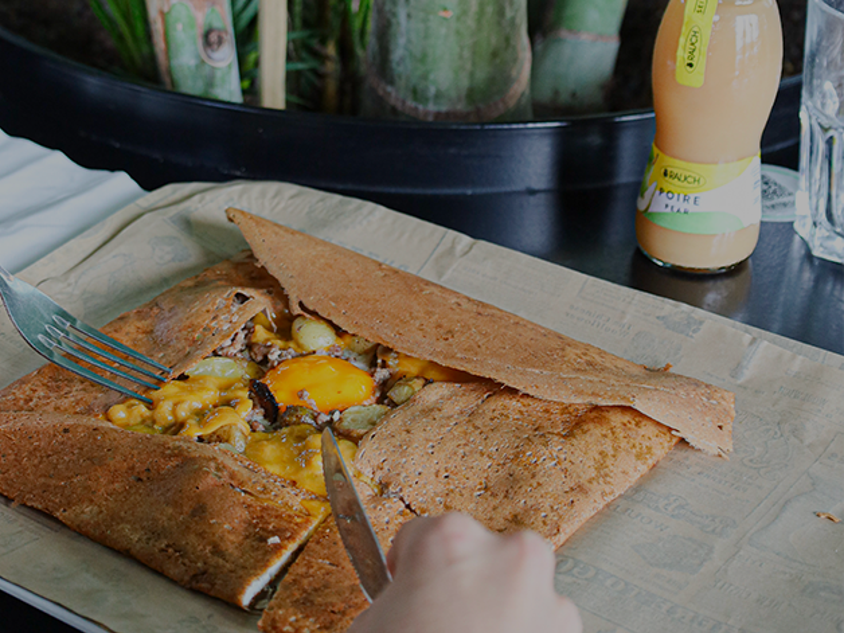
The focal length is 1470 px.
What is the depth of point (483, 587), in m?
0.403
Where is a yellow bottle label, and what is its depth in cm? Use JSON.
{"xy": [700, 194], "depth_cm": 70.0}
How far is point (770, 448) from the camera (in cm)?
62.0
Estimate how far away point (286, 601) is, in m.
0.544
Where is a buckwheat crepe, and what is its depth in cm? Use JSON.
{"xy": [410, 457], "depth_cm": 60.7}
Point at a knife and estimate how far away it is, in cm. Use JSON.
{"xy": [352, 522], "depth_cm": 47.2}
